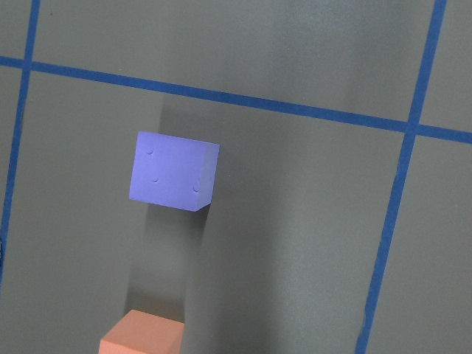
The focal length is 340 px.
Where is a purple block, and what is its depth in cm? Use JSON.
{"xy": [173, 181], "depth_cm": 28.8}
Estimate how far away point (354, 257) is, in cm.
32.8
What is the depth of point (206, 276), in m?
0.35
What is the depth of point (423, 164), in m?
0.31
